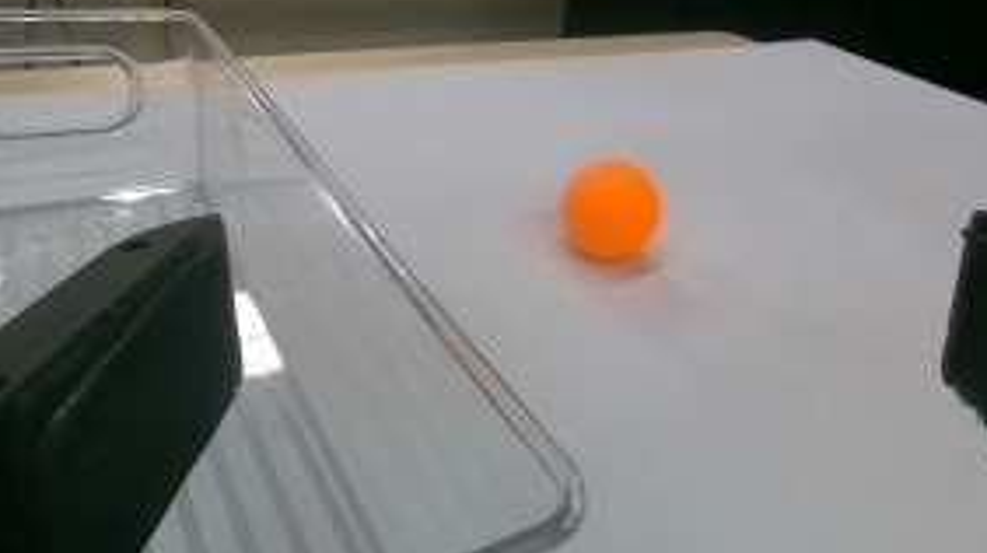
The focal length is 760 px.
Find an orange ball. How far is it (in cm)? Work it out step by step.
Position in the image: (610, 197)
Endpoints: (610, 159), (610, 260)
Size in pixels = 260 − 159 = 101 px
Physical size ≈ 4.0 cm
Depth = focal length × physical size ÷ size in pixels = 760 × 4.0 ÷ 101 = 30.1 cm
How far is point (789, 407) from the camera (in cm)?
24.3
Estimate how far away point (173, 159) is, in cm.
30.7
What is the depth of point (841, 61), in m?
0.64
